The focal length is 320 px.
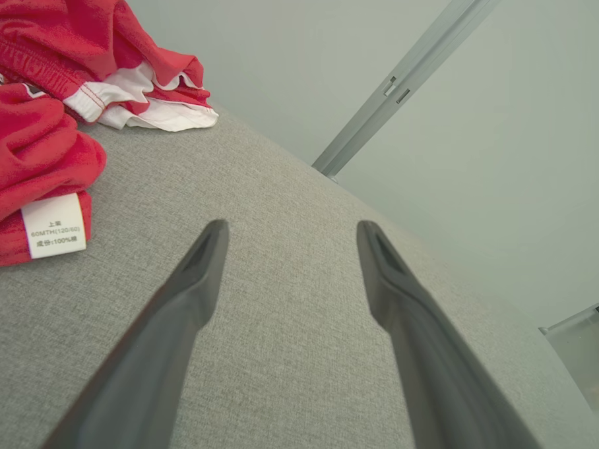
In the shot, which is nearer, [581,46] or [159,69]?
[159,69]

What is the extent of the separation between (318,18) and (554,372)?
0.691 metres

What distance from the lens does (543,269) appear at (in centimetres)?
96.3

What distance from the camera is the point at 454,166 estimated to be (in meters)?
0.756

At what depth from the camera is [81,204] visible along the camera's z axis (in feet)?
0.527

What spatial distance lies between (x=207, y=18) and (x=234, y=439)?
24.69 inches

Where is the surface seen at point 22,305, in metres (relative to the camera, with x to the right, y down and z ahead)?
(-0.124, 0.037, 0.136)

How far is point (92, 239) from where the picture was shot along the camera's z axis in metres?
0.174

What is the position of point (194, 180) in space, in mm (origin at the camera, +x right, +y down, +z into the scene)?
(-85, -36, 256)

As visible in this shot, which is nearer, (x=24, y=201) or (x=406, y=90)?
(x=24, y=201)

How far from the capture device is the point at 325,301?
261 millimetres

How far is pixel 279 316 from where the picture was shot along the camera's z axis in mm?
223

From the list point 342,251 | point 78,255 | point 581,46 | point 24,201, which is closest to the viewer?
point 24,201

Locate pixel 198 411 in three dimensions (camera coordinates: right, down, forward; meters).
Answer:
(-0.050, 0.092, 0.158)

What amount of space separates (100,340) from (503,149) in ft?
2.685

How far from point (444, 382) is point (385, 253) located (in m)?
0.039

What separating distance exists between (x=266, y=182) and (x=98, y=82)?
0.165 metres

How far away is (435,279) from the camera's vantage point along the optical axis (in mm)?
433

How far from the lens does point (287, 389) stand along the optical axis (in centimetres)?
19.4

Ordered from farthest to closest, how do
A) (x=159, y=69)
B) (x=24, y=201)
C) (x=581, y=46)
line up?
(x=581, y=46) > (x=159, y=69) > (x=24, y=201)

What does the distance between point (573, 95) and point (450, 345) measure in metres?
0.804

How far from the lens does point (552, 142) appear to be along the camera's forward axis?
2.300ft

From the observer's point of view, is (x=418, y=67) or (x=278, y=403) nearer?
(x=278, y=403)
